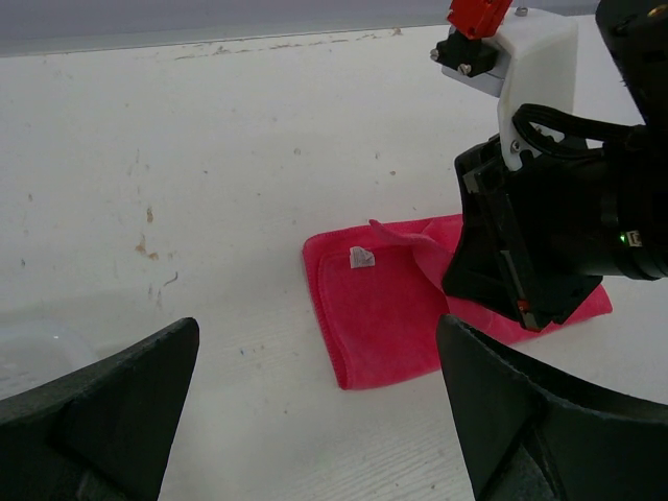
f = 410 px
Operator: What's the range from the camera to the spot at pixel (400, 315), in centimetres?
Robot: In this image, the depth of the spot at pixel (400, 315) is roughly 39.1 cm.
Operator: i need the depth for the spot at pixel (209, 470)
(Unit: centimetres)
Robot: The depth of the spot at pixel (209, 470) is 31.9 cm.
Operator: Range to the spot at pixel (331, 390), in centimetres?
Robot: Along the camera's viewing axis, the spot at pixel (331, 390) is 36.1 cm out.
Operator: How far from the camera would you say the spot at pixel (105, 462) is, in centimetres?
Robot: Measured from the camera, the spot at pixel (105, 462) is 8.7 cm away.
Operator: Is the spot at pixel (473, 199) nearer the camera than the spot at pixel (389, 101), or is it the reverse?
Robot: Of the two, the spot at pixel (473, 199) and the spot at pixel (389, 101), the one nearest the camera is the spot at pixel (473, 199).
